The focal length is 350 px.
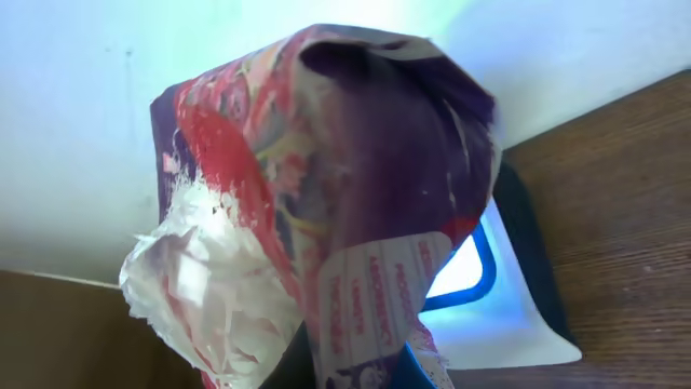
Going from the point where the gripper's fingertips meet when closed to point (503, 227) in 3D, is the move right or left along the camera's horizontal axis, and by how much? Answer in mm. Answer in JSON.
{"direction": "right", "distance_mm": 73}

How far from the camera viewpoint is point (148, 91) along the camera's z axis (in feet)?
0.74

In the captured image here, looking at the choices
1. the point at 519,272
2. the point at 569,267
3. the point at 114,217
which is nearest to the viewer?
the point at 519,272

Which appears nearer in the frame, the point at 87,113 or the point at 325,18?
the point at 325,18

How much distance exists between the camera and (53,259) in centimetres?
60.0

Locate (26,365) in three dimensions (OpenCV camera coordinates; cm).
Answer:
(-55.3, 30.2, 61.0)

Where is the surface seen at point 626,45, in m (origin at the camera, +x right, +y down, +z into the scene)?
(0.143, -0.074, 0.175)

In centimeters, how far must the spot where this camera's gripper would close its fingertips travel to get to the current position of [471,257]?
9.3

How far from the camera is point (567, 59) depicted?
184 millimetres

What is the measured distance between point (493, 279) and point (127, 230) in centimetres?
47.1

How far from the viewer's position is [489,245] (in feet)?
0.52

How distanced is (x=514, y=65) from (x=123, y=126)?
26.8 centimetres

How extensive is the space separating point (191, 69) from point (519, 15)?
0.18 meters

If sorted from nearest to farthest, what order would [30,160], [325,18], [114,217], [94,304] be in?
[325,18]
[30,160]
[114,217]
[94,304]

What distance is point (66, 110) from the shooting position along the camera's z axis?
0.814 ft

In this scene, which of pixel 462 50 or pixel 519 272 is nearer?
pixel 519 272

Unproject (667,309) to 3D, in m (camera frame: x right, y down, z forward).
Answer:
(0.148, 0.053, 0.158)

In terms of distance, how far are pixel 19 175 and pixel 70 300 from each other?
1.487 feet

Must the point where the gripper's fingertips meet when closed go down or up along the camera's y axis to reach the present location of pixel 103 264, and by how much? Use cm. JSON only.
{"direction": "down", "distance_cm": 9.1}

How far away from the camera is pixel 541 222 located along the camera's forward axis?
21.4cm

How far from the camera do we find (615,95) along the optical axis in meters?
0.20

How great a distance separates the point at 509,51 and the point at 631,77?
7.4 cm

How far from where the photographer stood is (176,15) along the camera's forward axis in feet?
0.57

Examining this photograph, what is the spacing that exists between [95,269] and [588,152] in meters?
0.77

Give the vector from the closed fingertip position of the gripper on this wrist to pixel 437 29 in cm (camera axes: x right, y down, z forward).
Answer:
(4.8, -11.6, 7.8)

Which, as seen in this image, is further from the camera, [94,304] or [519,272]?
[94,304]

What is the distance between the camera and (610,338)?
16.9 cm
